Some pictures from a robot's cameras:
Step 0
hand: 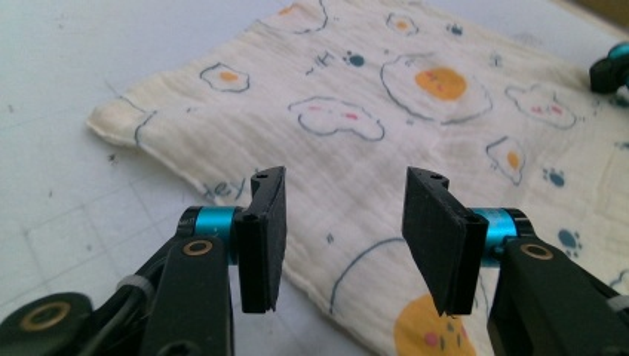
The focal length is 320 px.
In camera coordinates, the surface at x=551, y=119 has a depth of 23.9 centimetres.
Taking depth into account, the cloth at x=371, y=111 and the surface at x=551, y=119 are 14.6 centimetres apart.
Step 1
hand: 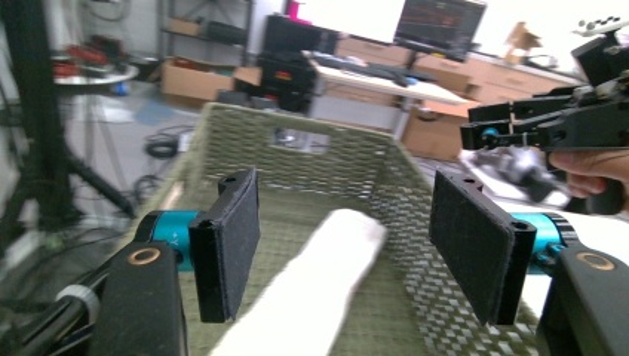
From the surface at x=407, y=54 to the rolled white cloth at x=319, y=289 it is 251.3 centimetres.
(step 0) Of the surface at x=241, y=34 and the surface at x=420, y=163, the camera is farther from the surface at x=241, y=34.
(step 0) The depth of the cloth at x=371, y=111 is 20.3 centimetres.
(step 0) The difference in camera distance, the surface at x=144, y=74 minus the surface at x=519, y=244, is 11.6 centimetres.
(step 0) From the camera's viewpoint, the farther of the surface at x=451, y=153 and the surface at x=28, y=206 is the surface at x=451, y=153.
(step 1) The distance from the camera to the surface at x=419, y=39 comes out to 181.4 centimetres.
